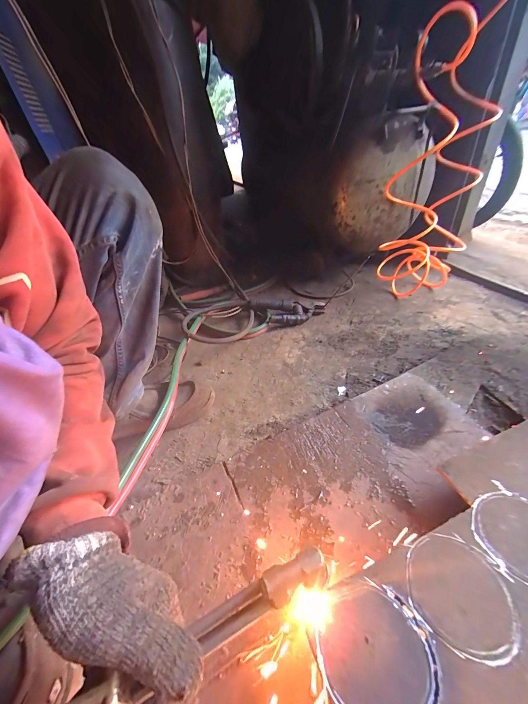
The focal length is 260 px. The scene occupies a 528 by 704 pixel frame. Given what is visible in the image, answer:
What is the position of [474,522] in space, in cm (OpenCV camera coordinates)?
(23.8, 19.2, 30.0)

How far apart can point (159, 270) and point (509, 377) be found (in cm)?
64.1

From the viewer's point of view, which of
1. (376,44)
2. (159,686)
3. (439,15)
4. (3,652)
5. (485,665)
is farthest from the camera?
(376,44)

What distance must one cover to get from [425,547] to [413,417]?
0.692ft

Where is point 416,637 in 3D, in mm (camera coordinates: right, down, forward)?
(137, 256, 238)

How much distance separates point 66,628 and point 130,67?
983 millimetres

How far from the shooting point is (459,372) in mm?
517

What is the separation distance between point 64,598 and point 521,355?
0.75 meters

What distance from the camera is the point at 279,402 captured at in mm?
567

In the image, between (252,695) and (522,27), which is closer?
(252,695)

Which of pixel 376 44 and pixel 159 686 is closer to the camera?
pixel 159 686

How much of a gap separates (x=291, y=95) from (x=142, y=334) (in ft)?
3.23

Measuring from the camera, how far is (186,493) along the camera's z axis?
411 millimetres

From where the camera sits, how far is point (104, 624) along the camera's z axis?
169 millimetres

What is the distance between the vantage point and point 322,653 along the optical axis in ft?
0.78

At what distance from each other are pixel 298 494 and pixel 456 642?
0.20 m

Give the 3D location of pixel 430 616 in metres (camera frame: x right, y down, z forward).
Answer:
(0.155, 0.246, 0.247)

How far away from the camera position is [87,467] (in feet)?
0.80

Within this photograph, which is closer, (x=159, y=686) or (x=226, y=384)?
(x=159, y=686)

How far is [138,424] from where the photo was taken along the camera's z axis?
49.5cm

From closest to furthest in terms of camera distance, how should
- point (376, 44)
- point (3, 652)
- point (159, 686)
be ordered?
1. point (159, 686)
2. point (3, 652)
3. point (376, 44)

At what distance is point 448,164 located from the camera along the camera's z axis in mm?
700

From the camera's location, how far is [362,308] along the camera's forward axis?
78.7 cm
